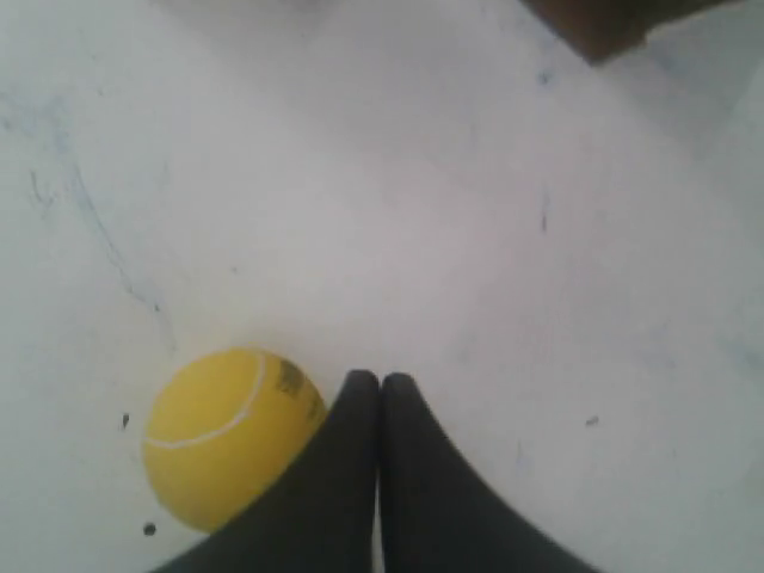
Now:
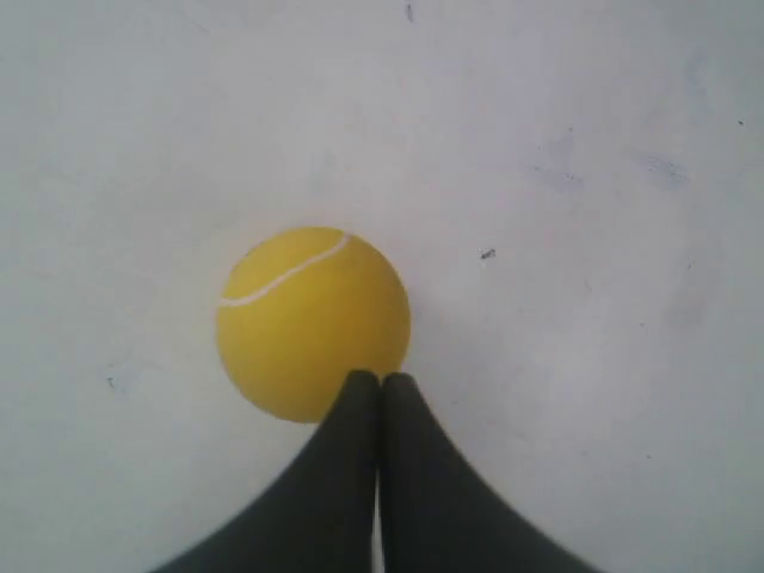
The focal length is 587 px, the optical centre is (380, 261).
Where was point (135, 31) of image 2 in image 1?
[344, 237]
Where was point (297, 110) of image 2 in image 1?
[451, 298]
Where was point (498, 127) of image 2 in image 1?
[607, 316]
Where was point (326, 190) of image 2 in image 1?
[465, 362]
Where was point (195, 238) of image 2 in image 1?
hidden
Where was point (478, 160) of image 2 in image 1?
[588, 343]
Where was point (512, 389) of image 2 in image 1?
[602, 548]
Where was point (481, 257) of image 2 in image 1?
[586, 423]
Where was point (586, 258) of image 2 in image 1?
[675, 433]
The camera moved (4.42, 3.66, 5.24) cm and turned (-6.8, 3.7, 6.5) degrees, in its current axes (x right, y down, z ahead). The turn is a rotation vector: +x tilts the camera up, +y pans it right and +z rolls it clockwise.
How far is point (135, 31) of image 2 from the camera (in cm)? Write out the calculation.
Same point in image 1: (344, 237)
Lens distortion: small
With the camera's turn undone = (344, 237) rotated by (6.8, -3.7, -6.5) degrees = (299, 173)
Shift in x = 299 - 135 = 164 px
Pixels from centre = 299 - 380 = -81 px
Depth = (focal length · move right - pixels from centre · move ahead) / shift = (587 · 4.42 - (-81) · 5.24) / 164 = (2594.54 - (-424.44)) / 164 = 3018.98 / 164 = 18.4 cm
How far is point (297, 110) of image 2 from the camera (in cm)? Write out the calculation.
Same point in image 1: (451, 298)
Lens distortion: small
With the camera's turn undone = (451, 298) rotated by (6.8, -3.7, -6.5) degrees = (413, 222)
Shift in x = 413 - 297 = 116 px
Pixels from centre = 413 - 380 = 33 px
Depth = (focal length · move right - pixels from centre · move ahead) / shift = (587 · 4.42 - 33 · 5.24) / 116 = (2594.54 - 172.92) / 116 = 2421.62 / 116 = 20.9 cm
